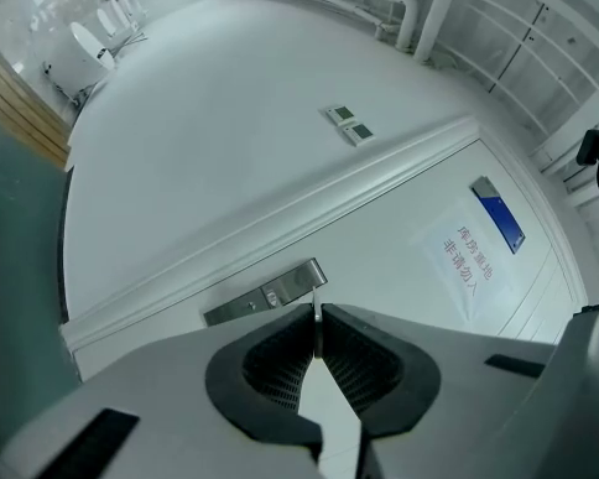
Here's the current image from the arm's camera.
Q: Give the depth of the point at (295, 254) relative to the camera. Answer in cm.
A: 48.8 centimetres
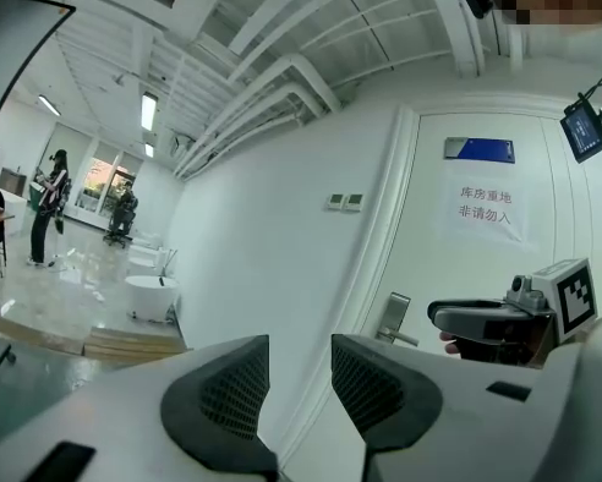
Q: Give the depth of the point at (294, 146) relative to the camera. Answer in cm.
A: 142.4 centimetres
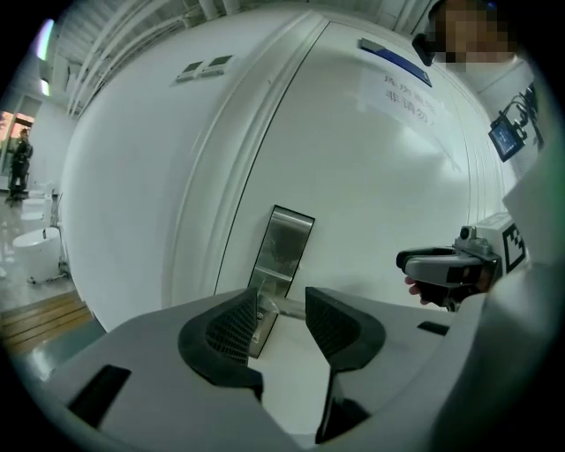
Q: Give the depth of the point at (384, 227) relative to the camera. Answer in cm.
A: 20.1 centimetres
